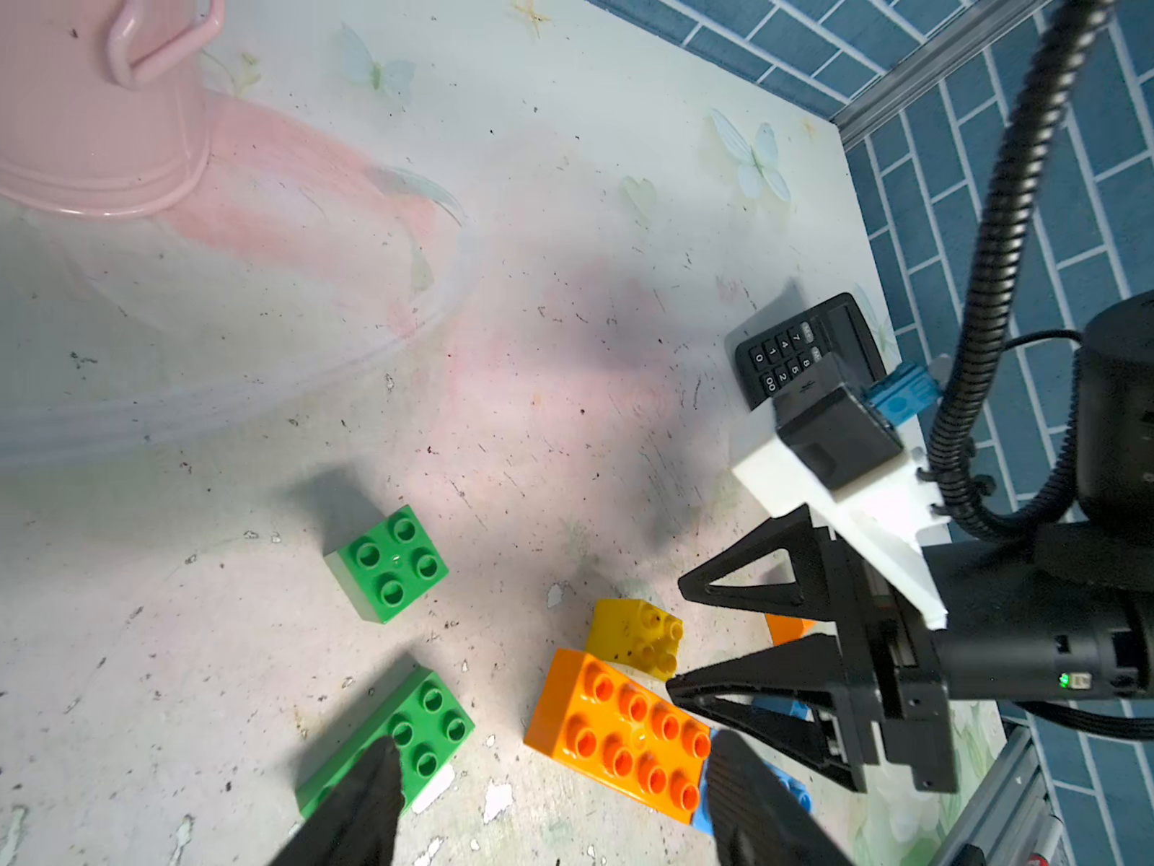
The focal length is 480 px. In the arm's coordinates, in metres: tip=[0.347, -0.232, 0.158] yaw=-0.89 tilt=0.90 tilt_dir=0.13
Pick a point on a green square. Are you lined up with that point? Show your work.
Green square: at (388, 561)
Going straight down, the gripper lands at: (373, 664)
Offset right in the picture ~ -0.007 m, ignoring height (the point only appears right of the landing spot because of the viewpoint)
Offset up in the picture ~ 0.039 m
Picture right, in the arm's axes = (cos(yaw), sin(yaw)) = (cos(-0.89), sin(-0.89)) = (0.629, -0.777)
Picture up, in the arm's axes = (-sin(yaw), cos(yaw)) = (0.777, 0.629)
Move = offset right * picture right + offset up * picture up = -0.007 * (0.629, -0.777) + 0.039 * (0.777, 0.629) = (0.026, 0.030) m
New position = tip + move = (0.347, -0.232) + (0.026, 0.030) = (0.373, -0.202) m
Length of the move = sqrt(0.026**2 + 0.030**2) = 0.040 m
Lined up (within 0.02 m)? 0.040 >= 0.02, so no
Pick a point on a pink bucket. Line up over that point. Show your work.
Pink bucket: at (50, 98)
Going straight down, the gripper lands at: (373, 664)
Offset right in the picture ~ -0.122 m
Offset up in the picture ~ 0.163 m
Picture right, in the arm's axes = (cos(yaw), sin(yaw)) = (cos(-0.89), sin(-0.89)) = (0.629, -0.777)
Picture up, in the arm's axes = (-sin(yaw), cos(yaw)) = (0.777, 0.629)
Move = offset right * picture right + offset up * picture up = -0.122 * (0.629, -0.777) + 0.163 * (0.777, 0.629) = (0.050, 0.197) m
New position = tip + move = (0.347, -0.232) + (0.050, 0.197) = (0.397, -0.035) m
Length of the move = sqrt(0.050**2 + 0.197**2) = 0.203 m
Already lined up (within 0.02 m)? 0.203 >= 0.02, so no
